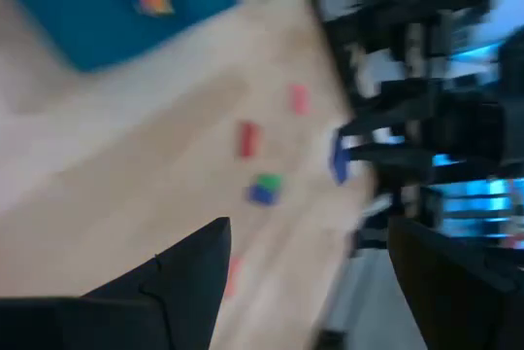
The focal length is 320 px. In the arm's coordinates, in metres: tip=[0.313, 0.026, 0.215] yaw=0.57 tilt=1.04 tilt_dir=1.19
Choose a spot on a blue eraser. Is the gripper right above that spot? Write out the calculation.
Blue eraser: at (262, 195)
Where the gripper would land: (60, 234)
Error right in the picture: about 0.232 m
Error up in the picture: about 0.052 m
Picture right, in the arm's axes = (cos(yaw), sin(yaw)) = (cos(0.57), sin(0.57)) = (0.842, 0.540)
Picture up, in the arm's axes = (-sin(yaw), cos(yaw)) = (-0.540, 0.842)
Move = error right * picture right + error up * picture up = 0.232 * (0.842, 0.540) + 0.052 * (-0.540, 0.842) = (0.167, 0.169) m
Target = tip + move = (0.313, 0.026) + (0.167, 0.169) = (0.480, 0.195) m
Distance to move = sqrt(0.167^2 + 0.169^2) = 0.238 m
Lined up (within 0.02 m)? 0.238 >= 0.02, so no
